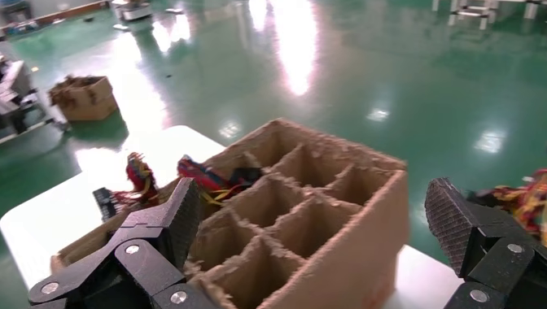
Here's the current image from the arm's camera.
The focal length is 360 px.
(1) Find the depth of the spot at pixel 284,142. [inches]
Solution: Roughly 24.9 in.
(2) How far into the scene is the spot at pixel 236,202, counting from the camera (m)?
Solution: Looks like 0.503 m.
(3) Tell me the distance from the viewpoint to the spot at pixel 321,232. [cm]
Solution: The depth is 50.4 cm.
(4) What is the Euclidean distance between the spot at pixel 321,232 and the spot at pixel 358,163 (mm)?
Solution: About 116 mm apart.
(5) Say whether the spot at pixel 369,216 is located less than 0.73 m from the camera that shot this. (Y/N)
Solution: Y.
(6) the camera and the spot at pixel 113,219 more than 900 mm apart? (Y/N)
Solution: N.
